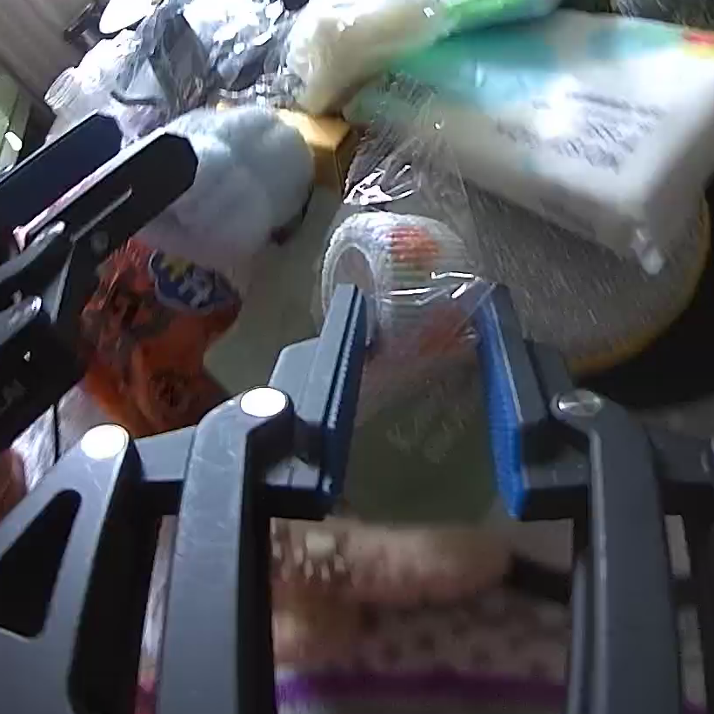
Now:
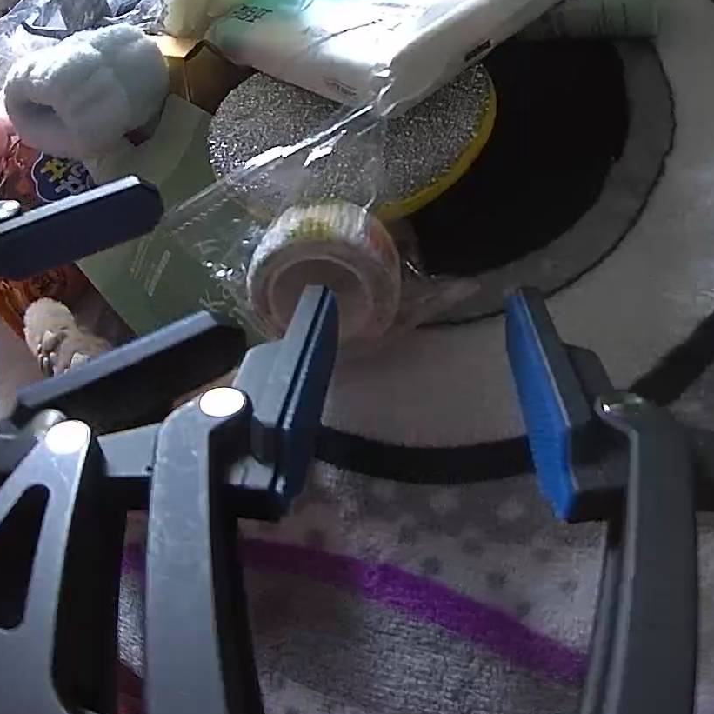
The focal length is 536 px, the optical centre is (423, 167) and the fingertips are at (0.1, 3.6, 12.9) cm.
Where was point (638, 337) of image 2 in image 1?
out of view
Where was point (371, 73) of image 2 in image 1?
[621, 212]
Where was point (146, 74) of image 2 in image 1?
[289, 169]
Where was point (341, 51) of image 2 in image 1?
[567, 173]
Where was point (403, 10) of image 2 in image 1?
[625, 113]
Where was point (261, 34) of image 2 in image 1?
[432, 123]
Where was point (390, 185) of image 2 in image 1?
[625, 324]
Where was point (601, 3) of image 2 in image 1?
out of view
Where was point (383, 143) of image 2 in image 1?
[607, 265]
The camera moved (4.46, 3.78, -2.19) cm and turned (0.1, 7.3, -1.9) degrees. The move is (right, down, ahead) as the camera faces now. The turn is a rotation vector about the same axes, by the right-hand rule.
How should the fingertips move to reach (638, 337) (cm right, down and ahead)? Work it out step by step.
Match in image 1: out of view, so can't triangulate
Depth by eye ≈ 13.0 cm
Right of the camera ≈ 5.8 cm
Down from the camera ≈ 4.6 cm
Offset = (right, down, depth) - fingertips = (5.8, 4.6, 13.0) - (0.1, 3.6, 12.9) = (5.7, 1.0, 0.1) cm
Would the fingertips close on that exact spot? no
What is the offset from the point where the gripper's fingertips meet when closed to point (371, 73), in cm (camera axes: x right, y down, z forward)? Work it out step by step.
Match in image 1: (621, 212)
Lens distortion: small
With the camera's turn undone = (621, 212) rotated by (-0.1, -7.3, 1.9) degrees = (545, 216)
Disparity in x = 545 - 371 = 174 px
Pixels from centre = 545 - 423 = 122 px
Depth = (focal length × move right - pixels from centre × move ahead) / disparity = (536 × 4.46 - 122 × (-2.19)) / 174 = (2390.56 - (-267.18)) / 174 = 2657.74 / 174 = 15.3 cm
Right of the camera = (x - centre x) × depth / focal length = (371 - 423) × 15.3 / 536 = -1.5 cm
Down from the camera = (y - centre y) × depth / focal length = (73 - 167) × 15.3 / 536 = -2.7 cm
Offset = (right, down, depth) - fingertips = (-1.5, -2.7, 15.3) - (0.1, 3.6, 12.9) = (-1.6, -6.3, 2.4) cm
Would the fingertips close on that exact spot? no
